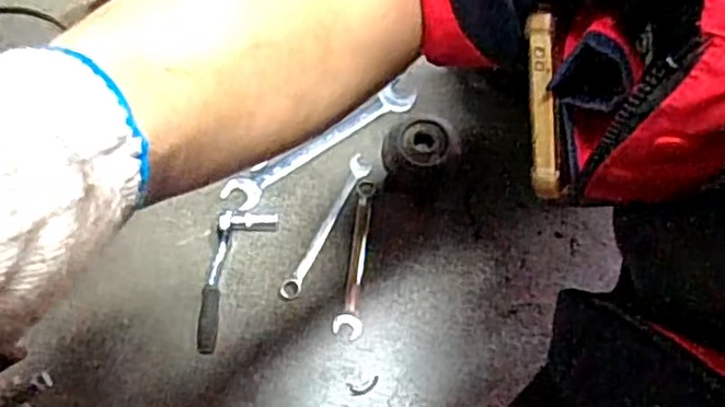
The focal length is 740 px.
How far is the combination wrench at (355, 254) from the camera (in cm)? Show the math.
Edges: (363, 181), (348, 340)
Real span across the line of sight ≈ 17.2 cm
Span in the image = sqrt((363 - 348)^2 + (340 - 181)^2) = 160 px
Depth = focal length * real span / span in the image = 740 * 17.2 / 160 = 79.5 cm
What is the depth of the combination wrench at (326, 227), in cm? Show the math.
Edges: (363, 160), (282, 298)
Real span across the line of sight ≈ 17.5 cm
Span in the image = sqrt((363 - 282)^2 + (298 - 160)^2) = 160 px
Depth = focal length * real span / span in the image = 740 * 17.5 / 160 = 80.9 cm
